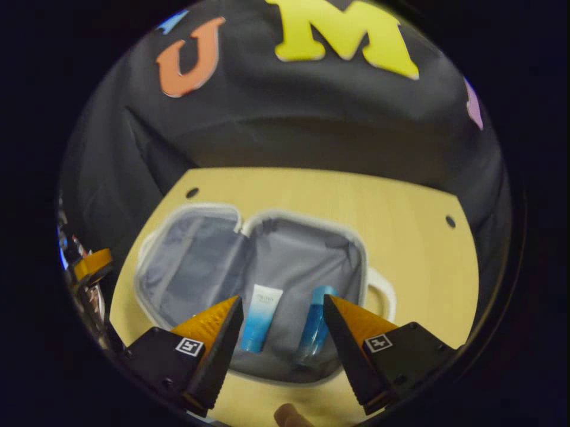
[request] Would you say the spot at pixel [364, 318] lies more than 5 cm from where the camera is? Reply YES or NO.
[reply] YES
[request] Would you say the spot at pixel [416, 204] lies more than 80 cm from where the camera is? Reply YES or NO.
[reply] NO
[request] Would you say the spot at pixel [296, 323] lies more than 10 cm from where the camera is? Reply YES or NO.
[reply] YES
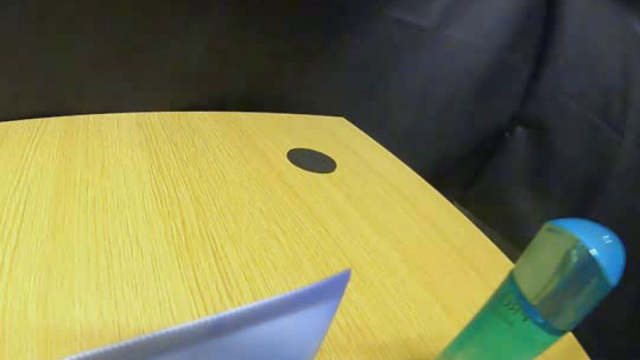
[request] Would you say the spot at pixel [487, 228] lies more than 100 cm from where the camera is? Reply YES or NO.
[reply] NO
[request] Would you say the spot at pixel [111, 215] lies more than 10 cm from where the camera is? Reply YES or NO.
[reply] YES
[request] Would you say the spot at pixel [340, 94] lies more than 80 cm from where the camera is? Reply YES or NO.
[reply] NO
